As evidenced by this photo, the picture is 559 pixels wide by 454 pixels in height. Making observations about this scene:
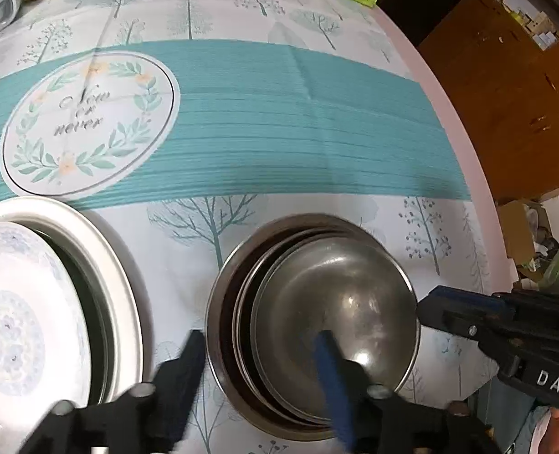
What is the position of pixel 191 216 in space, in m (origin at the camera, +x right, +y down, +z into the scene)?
(-0.069, -0.009, 0.214)

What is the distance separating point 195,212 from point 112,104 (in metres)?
0.150

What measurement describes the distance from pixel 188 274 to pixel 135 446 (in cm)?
16.0

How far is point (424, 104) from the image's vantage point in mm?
396

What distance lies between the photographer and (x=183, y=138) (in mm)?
235

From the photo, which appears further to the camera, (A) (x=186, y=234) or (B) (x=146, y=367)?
(A) (x=186, y=234)

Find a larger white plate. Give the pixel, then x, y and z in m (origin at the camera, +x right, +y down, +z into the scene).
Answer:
(113, 277), at (-0.112, 0.031, 0.164)

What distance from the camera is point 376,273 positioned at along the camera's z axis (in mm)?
166

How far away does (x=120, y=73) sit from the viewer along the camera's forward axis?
240 millimetres

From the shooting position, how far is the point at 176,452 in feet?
0.489

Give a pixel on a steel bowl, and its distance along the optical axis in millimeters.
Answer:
(341, 304), 162 millimeters

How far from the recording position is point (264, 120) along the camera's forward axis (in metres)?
0.269

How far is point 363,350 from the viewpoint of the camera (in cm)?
15.6

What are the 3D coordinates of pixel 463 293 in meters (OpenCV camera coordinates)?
(0.118, 0.037, 0.147)

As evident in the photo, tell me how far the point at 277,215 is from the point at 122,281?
0.440ft

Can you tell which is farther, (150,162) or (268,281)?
(150,162)

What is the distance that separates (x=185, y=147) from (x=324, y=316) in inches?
7.13

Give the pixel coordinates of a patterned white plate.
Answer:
(3, 341)

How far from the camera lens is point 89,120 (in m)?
0.212

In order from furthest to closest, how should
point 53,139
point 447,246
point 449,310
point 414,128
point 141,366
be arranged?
point 414,128 → point 447,246 → point 53,139 → point 141,366 → point 449,310
